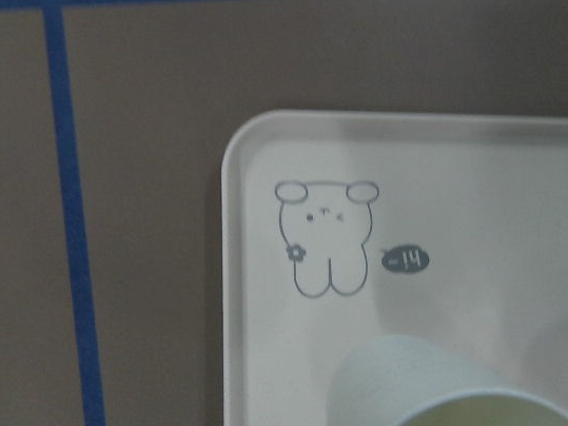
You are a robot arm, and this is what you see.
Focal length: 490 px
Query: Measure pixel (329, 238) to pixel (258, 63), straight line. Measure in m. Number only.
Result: 0.101
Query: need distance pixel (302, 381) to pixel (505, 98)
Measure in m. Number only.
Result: 0.193
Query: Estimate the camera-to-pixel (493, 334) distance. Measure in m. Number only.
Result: 0.260
